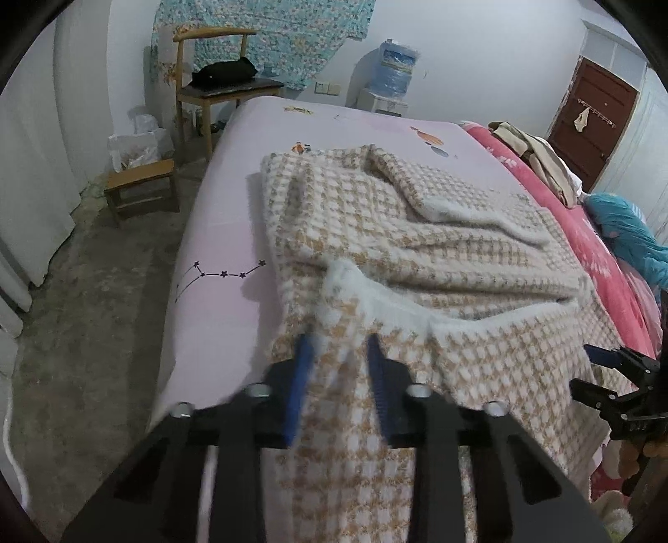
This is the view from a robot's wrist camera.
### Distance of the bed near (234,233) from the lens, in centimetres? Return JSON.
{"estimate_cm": 19.9}

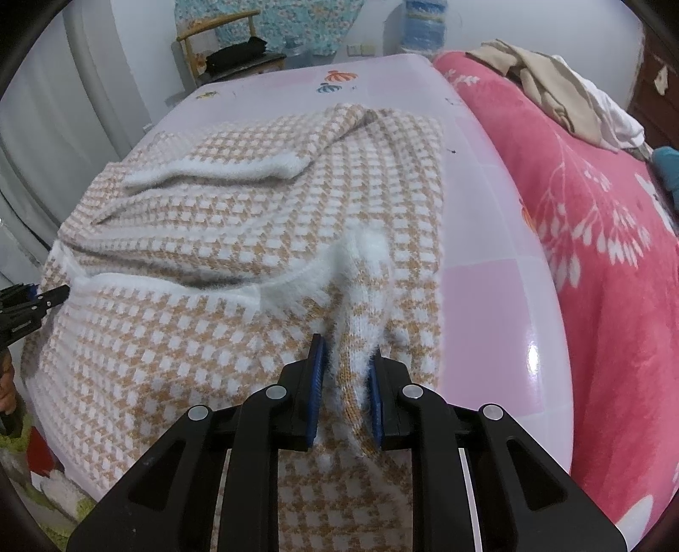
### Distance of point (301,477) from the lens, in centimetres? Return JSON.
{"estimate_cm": 8.9}

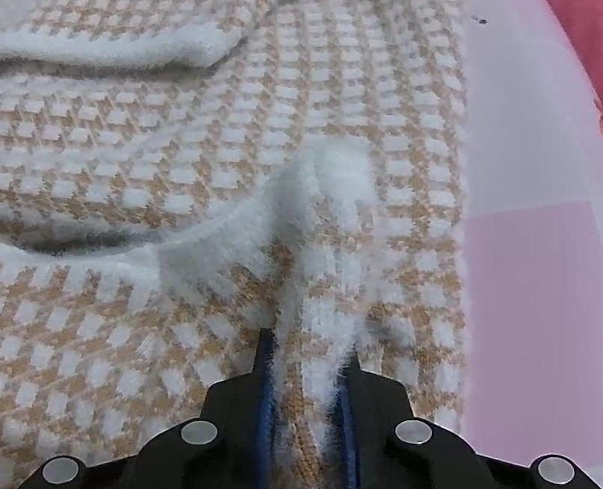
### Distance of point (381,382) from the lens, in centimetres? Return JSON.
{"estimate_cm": 9.5}

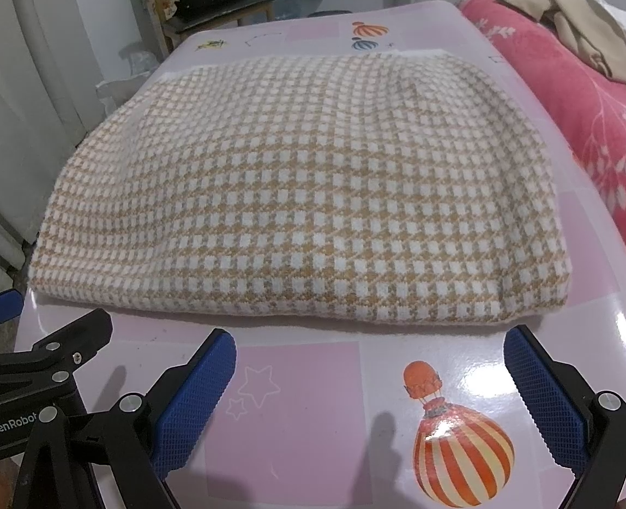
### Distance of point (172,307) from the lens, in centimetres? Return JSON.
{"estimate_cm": 21.3}

